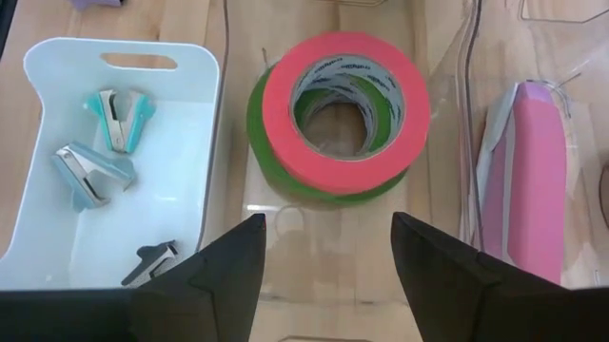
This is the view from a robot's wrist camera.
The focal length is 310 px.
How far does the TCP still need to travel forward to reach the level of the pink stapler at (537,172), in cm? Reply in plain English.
Measured along the approach axis, the fingertips are short of the pink stapler at (537,172) by 11.2 cm.
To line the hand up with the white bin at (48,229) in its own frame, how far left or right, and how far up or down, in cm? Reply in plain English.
The in-plane displacement from the gripper axis to the white bin at (48,229) amounts to 20.7 cm left and 6.8 cm down.
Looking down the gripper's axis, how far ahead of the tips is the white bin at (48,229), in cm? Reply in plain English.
Only counting the approach direction, the white bin at (48,229) is forward of the fingertip plane by 10.9 cm.
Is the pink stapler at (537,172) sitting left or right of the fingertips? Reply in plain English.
The lateral correction needed for the pink stapler at (537,172) is to the right.
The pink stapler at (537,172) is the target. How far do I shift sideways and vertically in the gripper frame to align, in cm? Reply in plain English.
To line the gripper up with the pink stapler at (537,172) in its own frame, it should move 16.0 cm right and 2.1 cm down.
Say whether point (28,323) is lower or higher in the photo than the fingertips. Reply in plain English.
Point (28,323) is lower in the photo.
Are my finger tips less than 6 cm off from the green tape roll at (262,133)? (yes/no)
No
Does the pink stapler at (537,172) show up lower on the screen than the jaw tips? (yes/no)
No.
